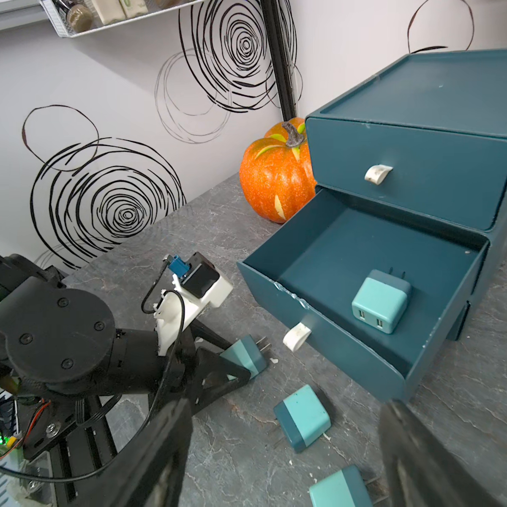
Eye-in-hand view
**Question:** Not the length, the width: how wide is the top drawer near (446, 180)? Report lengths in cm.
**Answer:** Somewhere near 6.8 centimetres.

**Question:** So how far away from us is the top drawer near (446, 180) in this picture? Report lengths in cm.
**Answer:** Approximately 22.6 centimetres.

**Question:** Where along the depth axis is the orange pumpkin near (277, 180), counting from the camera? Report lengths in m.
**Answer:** Estimated at 0.473 metres.

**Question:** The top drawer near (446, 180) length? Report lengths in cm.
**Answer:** It measures roughly 18.0 centimetres.

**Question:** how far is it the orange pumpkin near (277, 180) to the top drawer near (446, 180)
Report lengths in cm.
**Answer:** ~29.0 centimetres

